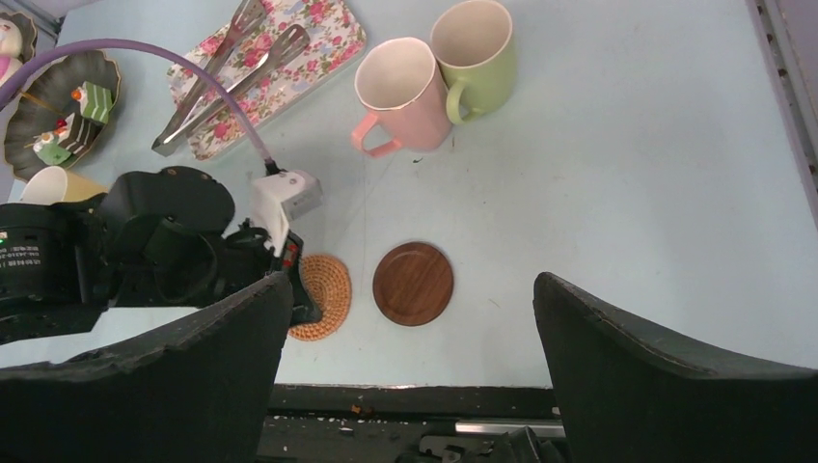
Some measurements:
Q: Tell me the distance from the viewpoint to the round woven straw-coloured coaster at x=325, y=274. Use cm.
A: Its depth is about 48.0 centimeters.
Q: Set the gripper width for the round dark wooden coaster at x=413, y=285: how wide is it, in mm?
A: Something like 89 millimeters.
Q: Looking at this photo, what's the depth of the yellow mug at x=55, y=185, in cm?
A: It's 52.1 centimeters away.
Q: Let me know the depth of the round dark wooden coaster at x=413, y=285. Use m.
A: It's about 0.445 meters away.
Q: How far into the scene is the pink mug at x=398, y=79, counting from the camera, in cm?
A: It's roughly 43.3 centimeters from the lens.
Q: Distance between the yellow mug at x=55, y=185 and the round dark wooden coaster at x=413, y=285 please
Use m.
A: Estimated: 0.475 meters.
